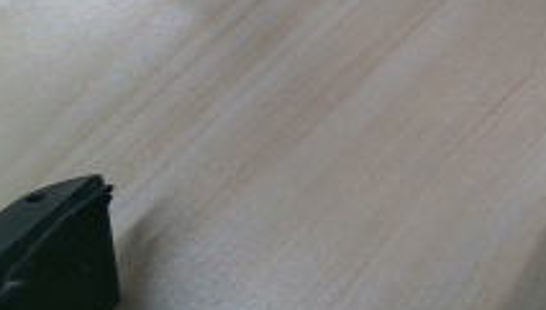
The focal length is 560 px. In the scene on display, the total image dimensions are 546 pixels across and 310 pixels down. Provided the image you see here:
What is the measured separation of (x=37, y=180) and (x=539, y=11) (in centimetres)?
11.2

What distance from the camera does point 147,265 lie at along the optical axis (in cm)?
10.2

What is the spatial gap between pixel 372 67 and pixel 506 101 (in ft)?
0.093

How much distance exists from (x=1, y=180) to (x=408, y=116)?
0.080m

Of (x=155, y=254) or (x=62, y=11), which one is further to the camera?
(x=62, y=11)

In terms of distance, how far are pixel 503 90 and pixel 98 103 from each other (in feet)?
0.275

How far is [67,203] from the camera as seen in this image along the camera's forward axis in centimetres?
7.7

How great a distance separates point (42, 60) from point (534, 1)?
0.360 ft

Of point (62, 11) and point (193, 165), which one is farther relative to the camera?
point (62, 11)

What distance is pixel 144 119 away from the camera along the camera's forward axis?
0.379ft

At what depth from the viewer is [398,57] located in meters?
0.117

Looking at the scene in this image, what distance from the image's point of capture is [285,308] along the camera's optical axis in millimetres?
96

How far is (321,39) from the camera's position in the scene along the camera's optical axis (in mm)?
121

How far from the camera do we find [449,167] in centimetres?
10.5

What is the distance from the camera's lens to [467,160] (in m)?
0.105

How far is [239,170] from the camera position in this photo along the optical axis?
10.9 centimetres

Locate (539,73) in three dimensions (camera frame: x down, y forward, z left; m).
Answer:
(-0.017, 0.113, -0.057)

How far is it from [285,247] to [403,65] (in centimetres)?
4.7

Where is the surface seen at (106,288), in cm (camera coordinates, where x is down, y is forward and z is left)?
(2.0, 8.5, 2.5)

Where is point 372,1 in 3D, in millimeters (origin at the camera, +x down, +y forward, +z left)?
(-35, 125, -23)
